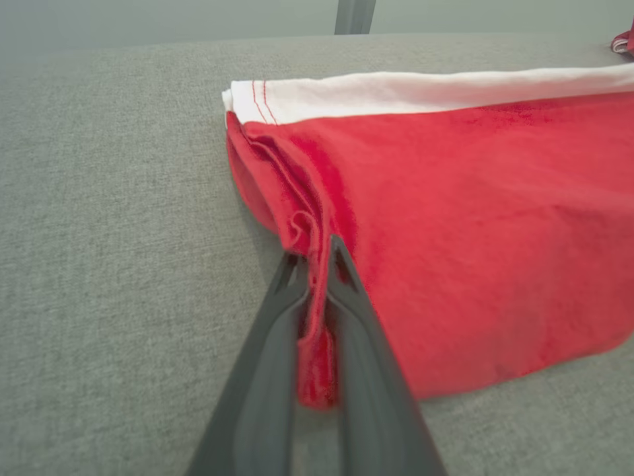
**Question:** Please report how much more distance separates the camera from the spot at (317,15) than from the red garment at (473,218). (in millimetres) Just the number.
**Answer:** 409

**Question:** Do you think the spot at (144,34) or the spot at (523,413) is closer to the camera?
**Answer:** spot at (523,413)

**Question:** i need the depth for the spot at (243,301)
(in millimetres) Just the number.
**Answer:** 119

**Question:** depth from camera for the spot at (531,415)
(in millimetres) Just the number.
**Answer:** 110

**Question:** Tell which is farther away: the spot at (57,246) or the spot at (428,133).
**Answer:** spot at (428,133)

**Question:** Give an estimate of the distance between the spot at (243,301) and the red garment at (473,218). (in millimetres) Just the number.
**Answer:** 97

**Question:** What is the distance between the spot at (317,15) and the spot at (531,415), measured point to point? (in millimetres) Just the number.
**Answer:** 625

**Question:** Estimate how far the spot at (523,413) lies from the spot at (144,34) in the physical scene. (in millimetres) Just the number.
**Answer:** 625

